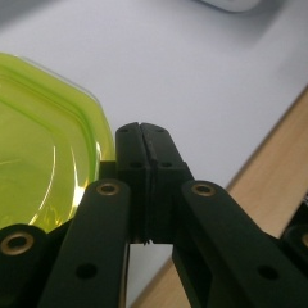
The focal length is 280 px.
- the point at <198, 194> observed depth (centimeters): 7.8
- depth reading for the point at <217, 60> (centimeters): 23.1
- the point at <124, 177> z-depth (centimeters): 8.8
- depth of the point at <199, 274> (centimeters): 7.3
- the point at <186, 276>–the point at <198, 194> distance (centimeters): 2.2
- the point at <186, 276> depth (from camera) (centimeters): 7.7
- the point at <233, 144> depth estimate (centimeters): 19.6
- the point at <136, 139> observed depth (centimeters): 11.2
